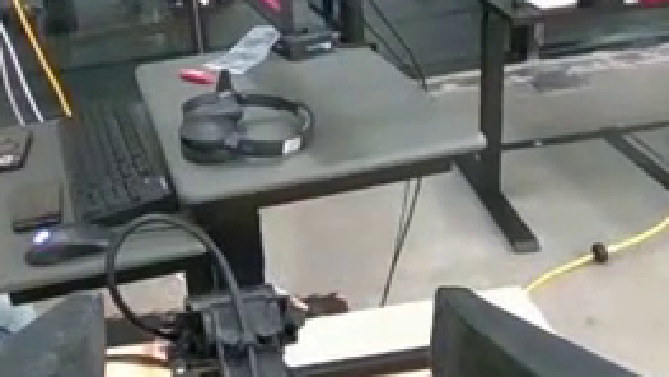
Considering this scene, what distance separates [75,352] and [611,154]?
3.551 meters

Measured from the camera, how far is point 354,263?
9.336ft

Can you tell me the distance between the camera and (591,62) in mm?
4327

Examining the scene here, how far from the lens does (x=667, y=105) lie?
12.477 ft

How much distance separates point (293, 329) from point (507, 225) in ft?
8.189

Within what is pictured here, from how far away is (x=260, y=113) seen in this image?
1.308 meters

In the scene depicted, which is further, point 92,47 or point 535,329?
point 92,47

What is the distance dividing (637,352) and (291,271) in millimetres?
1065

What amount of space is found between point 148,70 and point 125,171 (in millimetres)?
358

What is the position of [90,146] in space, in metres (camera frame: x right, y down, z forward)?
(-0.438, -0.075, 1.426)

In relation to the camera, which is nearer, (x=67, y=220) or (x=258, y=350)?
(x=258, y=350)

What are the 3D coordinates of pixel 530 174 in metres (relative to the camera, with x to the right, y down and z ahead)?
(0.735, -0.055, 3.339)

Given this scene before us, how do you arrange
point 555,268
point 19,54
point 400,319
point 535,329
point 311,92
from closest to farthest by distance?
point 535,329
point 400,319
point 311,92
point 555,268
point 19,54

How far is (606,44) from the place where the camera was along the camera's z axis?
174.15 inches

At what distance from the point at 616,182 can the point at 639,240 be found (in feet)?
1.381

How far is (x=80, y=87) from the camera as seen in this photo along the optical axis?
11.999 feet

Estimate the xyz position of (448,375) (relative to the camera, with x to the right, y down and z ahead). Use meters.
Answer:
(0.013, 0.023, 0.104)

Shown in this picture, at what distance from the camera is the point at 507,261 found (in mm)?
2810

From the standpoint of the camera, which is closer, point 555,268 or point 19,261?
point 19,261

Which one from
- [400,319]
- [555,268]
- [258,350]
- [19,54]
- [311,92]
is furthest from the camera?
[19,54]

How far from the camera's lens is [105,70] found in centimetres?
370.4

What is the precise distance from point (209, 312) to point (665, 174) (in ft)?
9.858

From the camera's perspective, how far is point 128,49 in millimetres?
3818
